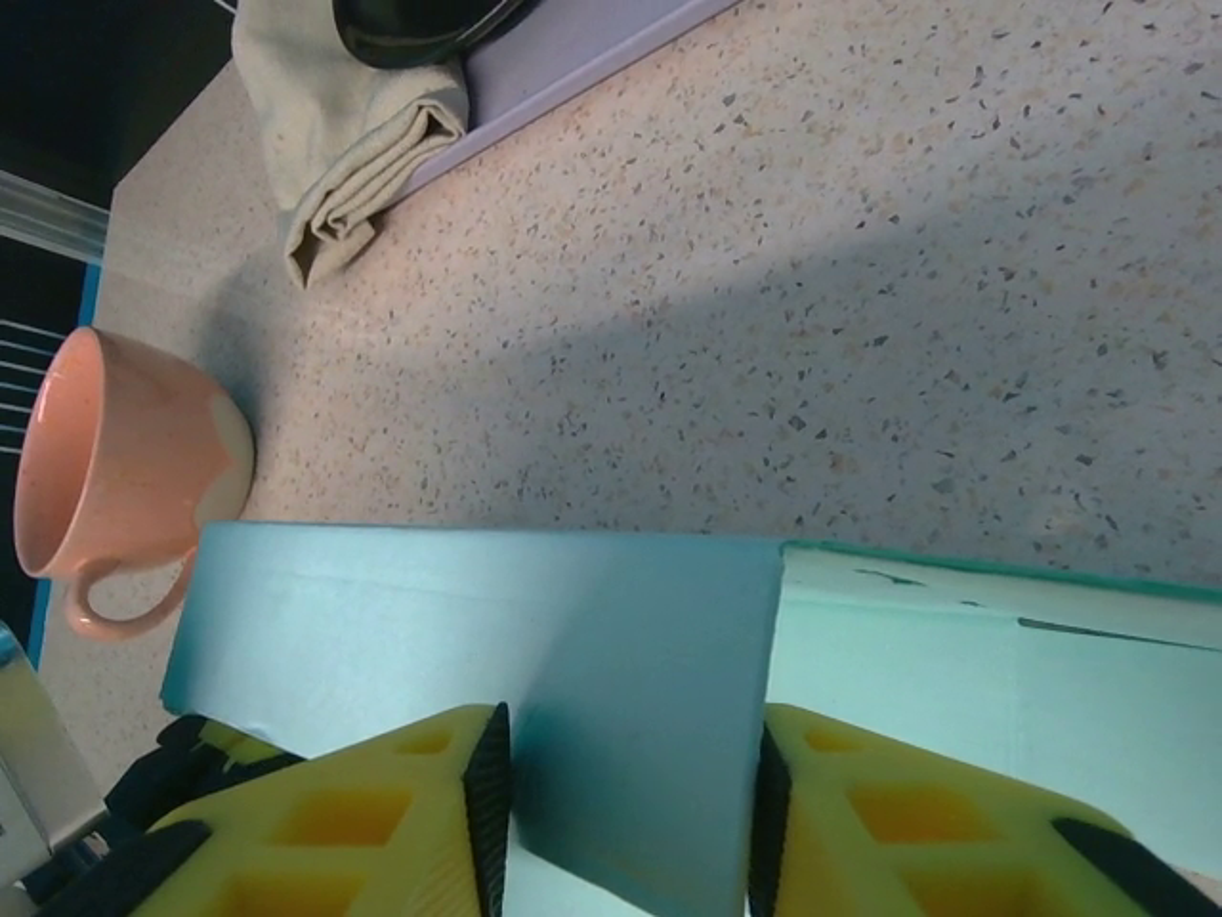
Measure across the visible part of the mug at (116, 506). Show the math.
True size: about 12.7 cm
Edge pixels: (69, 622), (179, 357)
Size in the image = sqrt((179 - 69)^2 + (622 - 357)^2) = 287 px
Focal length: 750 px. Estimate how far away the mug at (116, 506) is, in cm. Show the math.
Distance = focal length * true size / size in the image = 750 * 12.7 / 287 = 33.2 cm
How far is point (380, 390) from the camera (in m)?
0.318
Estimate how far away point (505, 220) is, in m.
0.284
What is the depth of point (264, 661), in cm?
14.6
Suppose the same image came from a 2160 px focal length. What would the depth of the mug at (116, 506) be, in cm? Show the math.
Distance = focal length * true size / size in the image = 2160 * 12.7 / 287 = 95.6 cm
